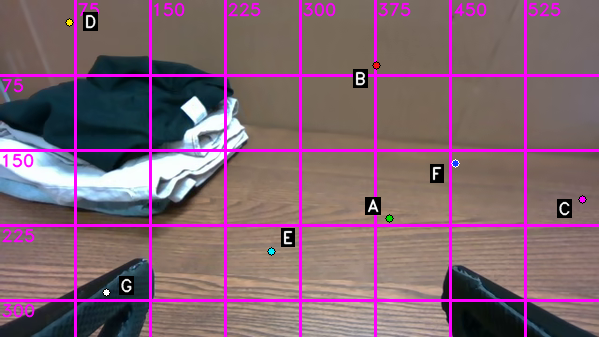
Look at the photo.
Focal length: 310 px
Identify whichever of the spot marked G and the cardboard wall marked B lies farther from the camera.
cardboard wall marked B
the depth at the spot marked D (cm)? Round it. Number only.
52
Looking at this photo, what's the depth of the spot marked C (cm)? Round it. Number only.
50
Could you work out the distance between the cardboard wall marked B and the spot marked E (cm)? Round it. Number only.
39
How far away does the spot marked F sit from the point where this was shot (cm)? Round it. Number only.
57
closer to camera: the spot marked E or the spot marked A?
spot marked E
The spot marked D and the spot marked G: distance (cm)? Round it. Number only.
63
